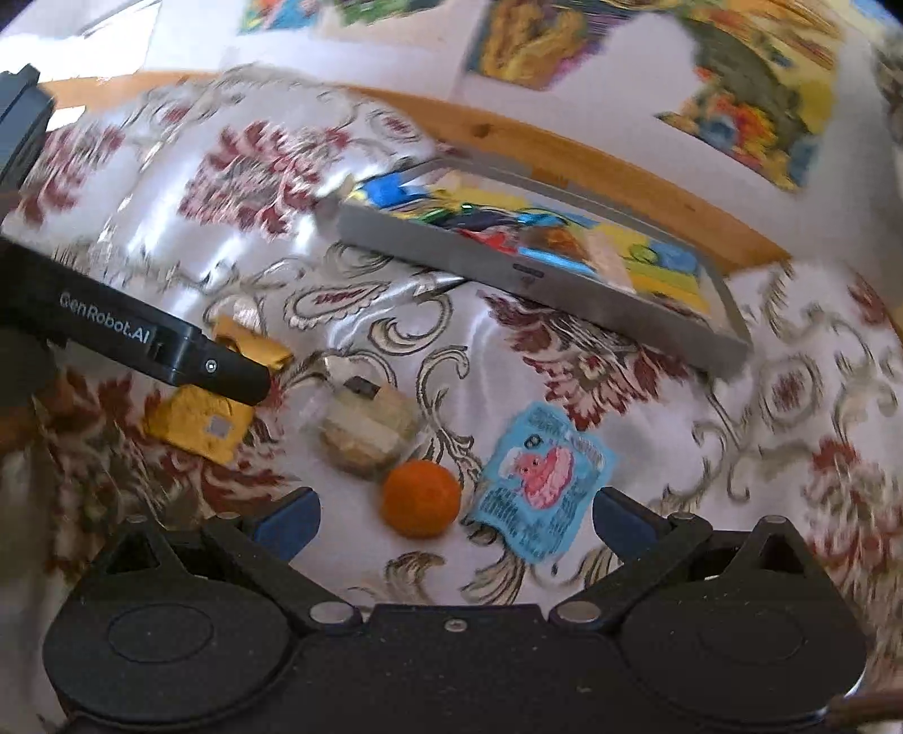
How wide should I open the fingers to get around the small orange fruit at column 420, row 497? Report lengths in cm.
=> 3.8 cm
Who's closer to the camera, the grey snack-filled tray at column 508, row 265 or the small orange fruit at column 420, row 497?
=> The small orange fruit
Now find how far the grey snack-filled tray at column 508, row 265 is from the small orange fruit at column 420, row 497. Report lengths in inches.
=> 7.3 in
